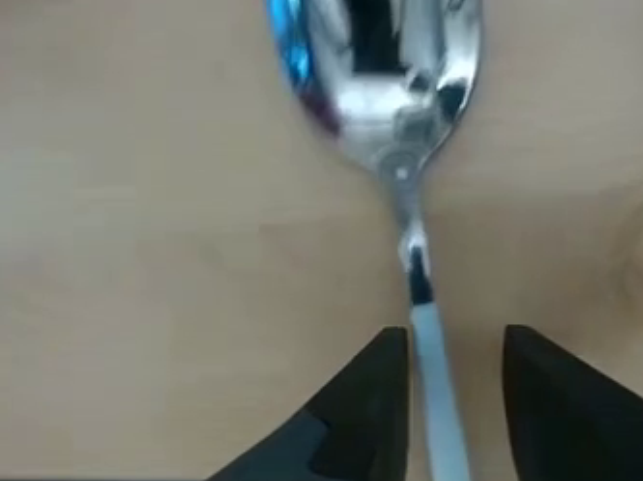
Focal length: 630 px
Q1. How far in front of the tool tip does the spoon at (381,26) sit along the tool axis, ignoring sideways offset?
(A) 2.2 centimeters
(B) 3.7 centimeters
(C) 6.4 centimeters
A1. (A)

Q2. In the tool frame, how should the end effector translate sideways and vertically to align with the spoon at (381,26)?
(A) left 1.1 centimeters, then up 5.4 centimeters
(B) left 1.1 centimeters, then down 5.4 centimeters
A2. (A)

